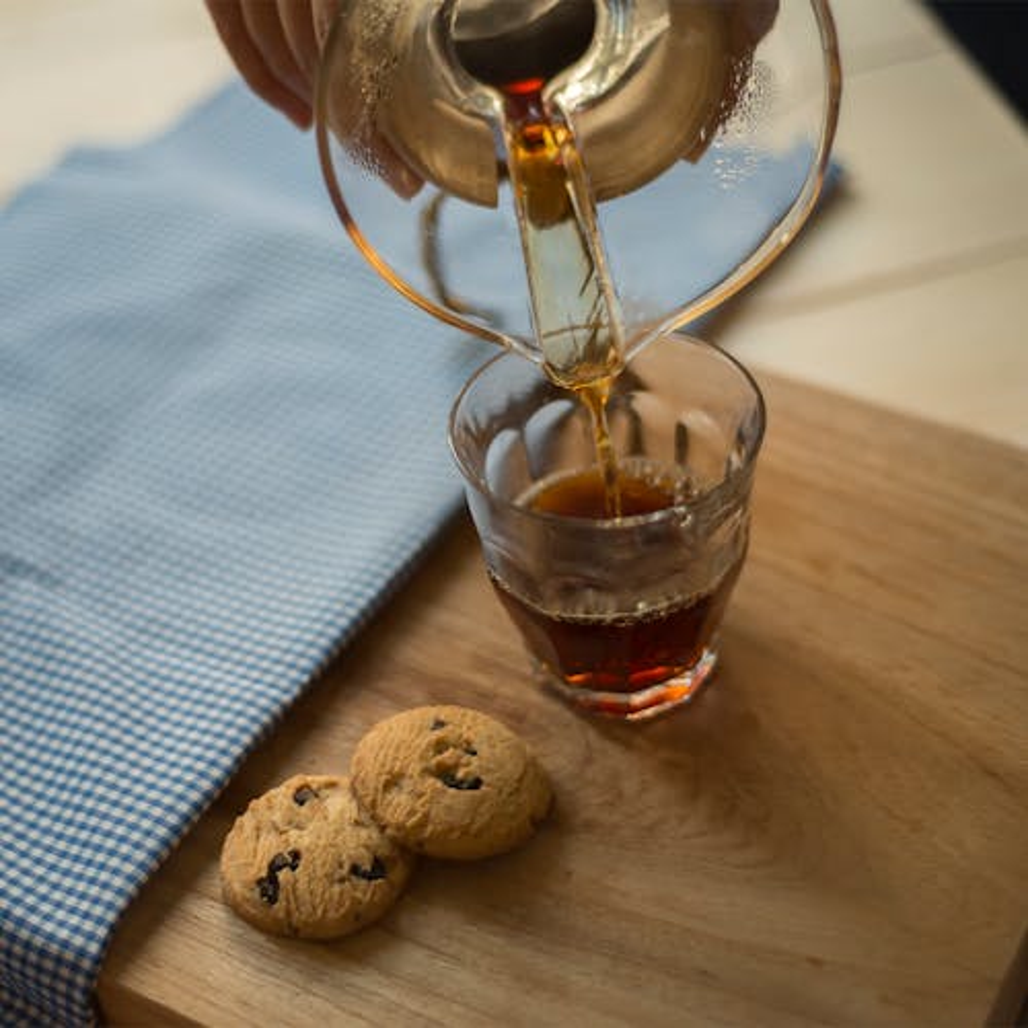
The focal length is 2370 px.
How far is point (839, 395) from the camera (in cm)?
72.1
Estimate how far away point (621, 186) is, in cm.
58.8
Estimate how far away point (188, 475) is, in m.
0.720
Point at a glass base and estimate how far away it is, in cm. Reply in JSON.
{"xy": [636, 700], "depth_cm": 63.7}
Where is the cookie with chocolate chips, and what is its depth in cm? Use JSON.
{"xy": [449, 782], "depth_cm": 59.5}
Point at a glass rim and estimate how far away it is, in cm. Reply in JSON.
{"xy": [628, 521], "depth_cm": 58.5}
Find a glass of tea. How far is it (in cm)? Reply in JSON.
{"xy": [615, 517], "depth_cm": 64.0}
